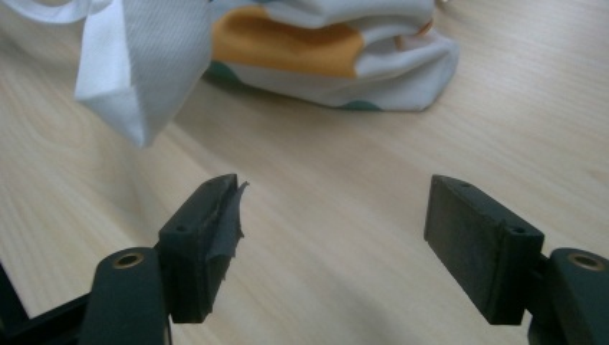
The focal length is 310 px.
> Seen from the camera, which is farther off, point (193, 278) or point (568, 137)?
point (568, 137)
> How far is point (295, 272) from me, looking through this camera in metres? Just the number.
0.151
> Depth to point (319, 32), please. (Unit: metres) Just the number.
0.161
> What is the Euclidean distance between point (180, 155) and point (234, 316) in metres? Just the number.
0.107
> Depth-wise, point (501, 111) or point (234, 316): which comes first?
point (234, 316)
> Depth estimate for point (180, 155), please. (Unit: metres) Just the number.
0.198
